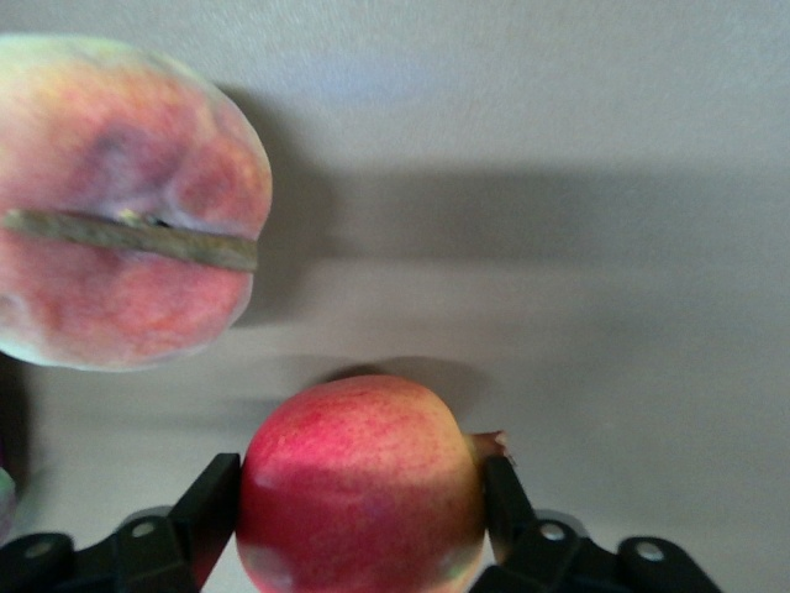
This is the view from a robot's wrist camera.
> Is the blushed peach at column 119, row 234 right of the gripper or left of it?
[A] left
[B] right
[A] left
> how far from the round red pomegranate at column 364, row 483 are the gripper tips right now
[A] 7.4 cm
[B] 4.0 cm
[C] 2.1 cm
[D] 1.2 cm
[B] 4.0 cm
